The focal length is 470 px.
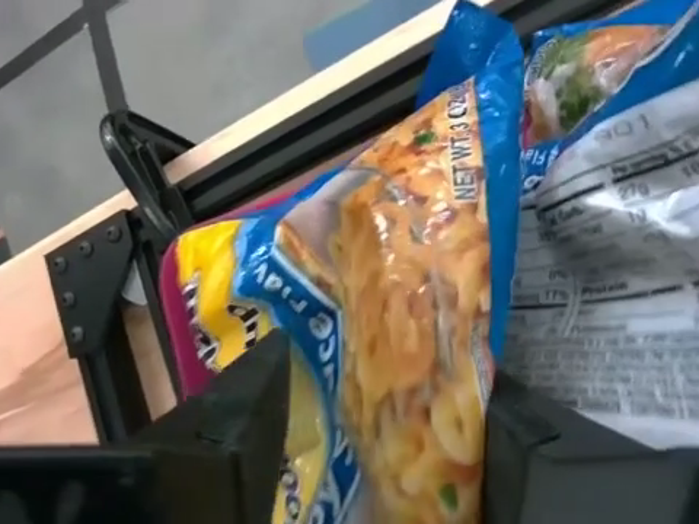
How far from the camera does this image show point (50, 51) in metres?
1.428

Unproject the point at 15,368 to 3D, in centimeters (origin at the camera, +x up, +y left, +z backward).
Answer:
(-6.7, 21.0, -27.6)

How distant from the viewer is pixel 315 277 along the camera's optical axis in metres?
0.100

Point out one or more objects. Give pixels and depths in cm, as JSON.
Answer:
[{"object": "blue-and-silver noodle packet", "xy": [404, 291], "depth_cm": 7.6}]

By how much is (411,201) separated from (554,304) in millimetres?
39

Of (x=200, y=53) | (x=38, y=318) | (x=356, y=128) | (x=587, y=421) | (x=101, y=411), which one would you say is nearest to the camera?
(x=587, y=421)

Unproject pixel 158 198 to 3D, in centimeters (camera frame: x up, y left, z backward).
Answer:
(3.0, 9.1, -21.6)

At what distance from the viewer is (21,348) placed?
27.6 centimetres

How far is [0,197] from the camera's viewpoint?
145.6 cm

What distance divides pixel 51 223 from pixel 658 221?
162.4 centimetres

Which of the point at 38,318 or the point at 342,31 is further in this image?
the point at 342,31

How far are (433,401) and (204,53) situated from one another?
4.495 feet

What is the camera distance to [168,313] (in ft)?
0.531

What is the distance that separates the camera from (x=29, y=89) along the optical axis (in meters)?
1.445

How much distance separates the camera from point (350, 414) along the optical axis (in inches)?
3.49

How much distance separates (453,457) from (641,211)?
0.052 m

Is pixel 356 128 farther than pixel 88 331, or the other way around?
pixel 88 331

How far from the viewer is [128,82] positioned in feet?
4.319
